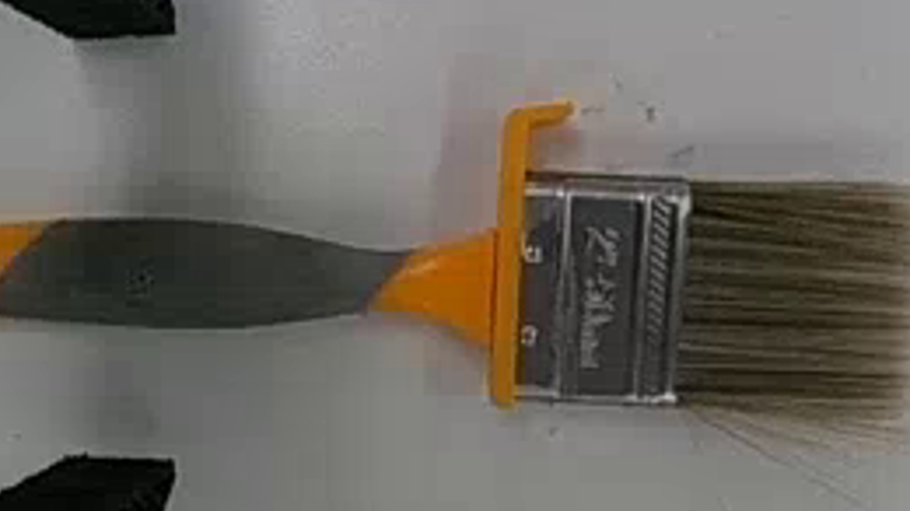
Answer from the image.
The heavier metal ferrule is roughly 0.033 metres across.
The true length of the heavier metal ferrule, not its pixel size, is 0.048 metres.
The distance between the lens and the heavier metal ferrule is 0.159 metres.
